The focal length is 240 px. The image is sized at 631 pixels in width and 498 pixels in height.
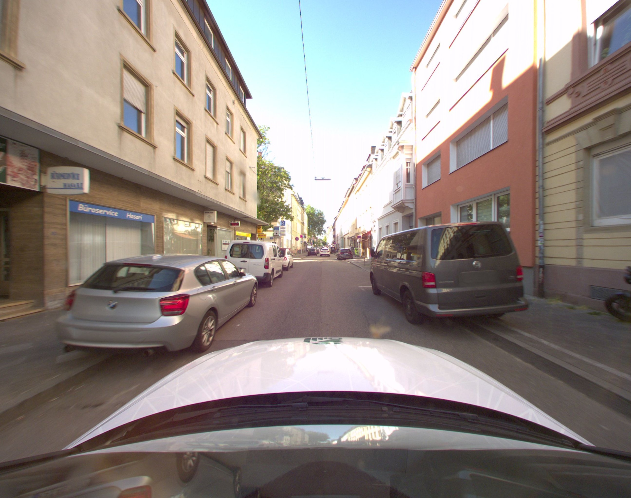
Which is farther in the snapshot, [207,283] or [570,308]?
[570,308]

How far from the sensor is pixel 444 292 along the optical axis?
4097 millimetres

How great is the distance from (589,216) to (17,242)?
12721 mm

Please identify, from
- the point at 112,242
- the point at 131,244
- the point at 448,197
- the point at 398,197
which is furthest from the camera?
the point at 398,197

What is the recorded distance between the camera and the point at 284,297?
731cm

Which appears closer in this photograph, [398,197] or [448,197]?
[448,197]

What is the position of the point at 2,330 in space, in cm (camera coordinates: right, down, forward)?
(-546, 141, 406)

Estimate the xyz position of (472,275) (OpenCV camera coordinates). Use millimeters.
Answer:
(2645, 475, 4086)

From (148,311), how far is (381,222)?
2186cm

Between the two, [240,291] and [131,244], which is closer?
[240,291]

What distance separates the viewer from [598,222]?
512 centimetres

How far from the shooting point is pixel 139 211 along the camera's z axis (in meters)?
7.82

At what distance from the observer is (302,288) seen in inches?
351

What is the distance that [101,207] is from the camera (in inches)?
256

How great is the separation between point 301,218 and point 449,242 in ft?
207

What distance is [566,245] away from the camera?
5.61m

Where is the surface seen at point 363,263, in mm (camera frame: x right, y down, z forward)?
(3866, 1431, 20862)

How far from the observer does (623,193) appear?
4.71 metres

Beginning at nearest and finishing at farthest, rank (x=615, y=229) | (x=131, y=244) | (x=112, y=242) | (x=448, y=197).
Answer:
(x=615, y=229), (x=112, y=242), (x=131, y=244), (x=448, y=197)

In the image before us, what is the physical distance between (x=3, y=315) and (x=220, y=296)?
4.50 metres

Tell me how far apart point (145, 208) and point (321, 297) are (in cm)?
674

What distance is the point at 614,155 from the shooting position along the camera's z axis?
4.84m

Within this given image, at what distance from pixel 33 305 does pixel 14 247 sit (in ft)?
4.43
